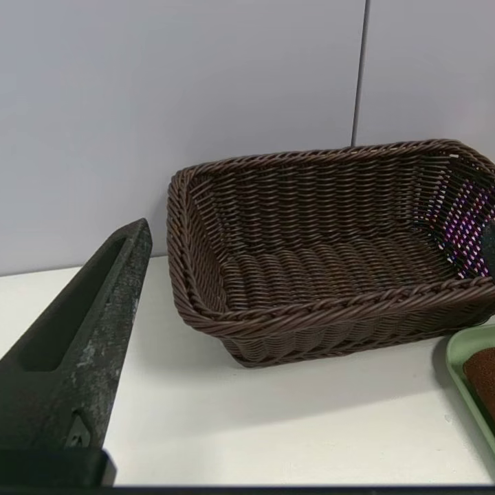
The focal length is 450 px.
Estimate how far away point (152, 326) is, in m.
0.406
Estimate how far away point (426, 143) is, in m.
0.444
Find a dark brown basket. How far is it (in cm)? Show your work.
Position in the image: (335, 254)
Endpoints: (356, 147), (385, 346)
Apparent span = √((385 - 356)² + (346 - 147)²) = 201 px
Actual span ≈ 19.0 cm
Distance from the camera = focal length · actual span / apparent span = 450 · 19.0 / 201 = 42.5 cm
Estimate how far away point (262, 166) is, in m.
0.420
